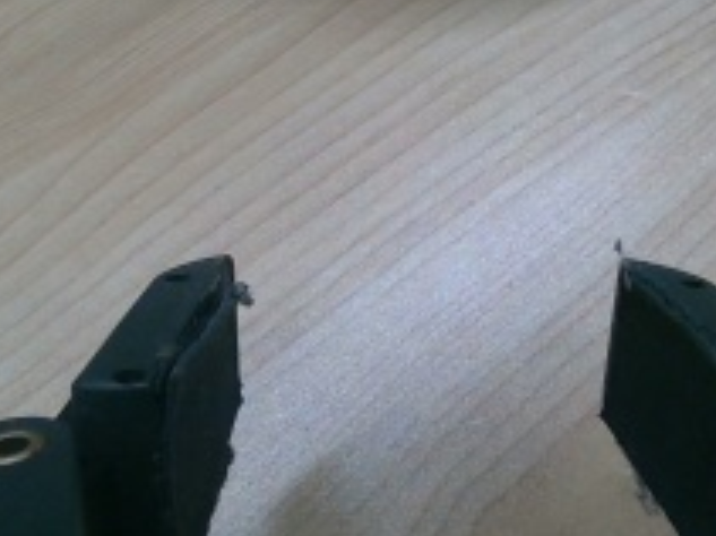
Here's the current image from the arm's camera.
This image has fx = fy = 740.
Measure the point at (106, 310) to the point at (490, 83), straight line. Give it in millimetres. -> 97 mm
How far does the camera sit from the point at (324, 381), in millimetres? -> 130 mm
What depth would a depth sensor at the camera report for the point at (670, 290), in millimetres? -> 88 mm
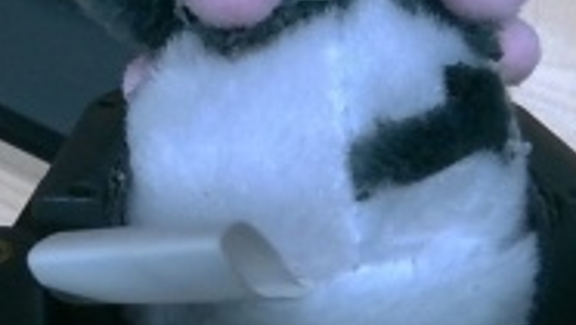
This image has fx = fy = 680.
Measure the point at (17, 320) to the point at (72, 208), straight line. Give it in millimetres. -> 17 mm
How far does the camera sit from the point at (345, 317), in millimetres? -> 70 mm
What depth would a depth sensor at the camera report for the point at (60, 1), in millimetres? -> 276 mm
